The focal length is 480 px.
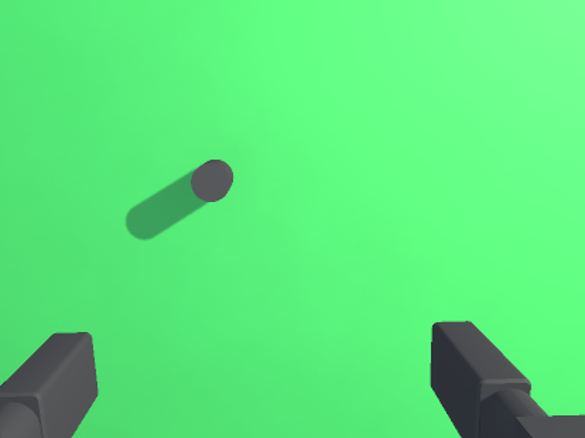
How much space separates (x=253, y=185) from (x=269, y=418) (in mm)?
139

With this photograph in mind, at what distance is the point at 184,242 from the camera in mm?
264

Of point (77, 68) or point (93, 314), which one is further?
point (93, 314)

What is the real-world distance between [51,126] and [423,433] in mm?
274

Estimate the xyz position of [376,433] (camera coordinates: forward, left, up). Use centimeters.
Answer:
(29.3, -5.0, -12.7)

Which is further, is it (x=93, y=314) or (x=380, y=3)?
(x=93, y=314)

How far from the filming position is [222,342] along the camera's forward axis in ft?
0.906

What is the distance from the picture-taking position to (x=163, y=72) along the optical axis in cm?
24.6

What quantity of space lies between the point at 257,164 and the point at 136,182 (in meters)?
0.066

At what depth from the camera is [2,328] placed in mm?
267

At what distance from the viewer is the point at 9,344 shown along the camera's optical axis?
0.269 m

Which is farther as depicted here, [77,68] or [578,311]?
[578,311]

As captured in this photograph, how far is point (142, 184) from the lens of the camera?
0.841 feet

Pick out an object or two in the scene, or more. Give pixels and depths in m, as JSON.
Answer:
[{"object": "cap", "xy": [212, 180], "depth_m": 0.231}]

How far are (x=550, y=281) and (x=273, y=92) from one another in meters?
0.187

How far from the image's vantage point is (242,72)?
249 mm

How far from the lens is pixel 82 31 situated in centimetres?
24.0

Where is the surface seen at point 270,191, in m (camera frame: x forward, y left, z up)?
(0.261, 0.012, 0.015)
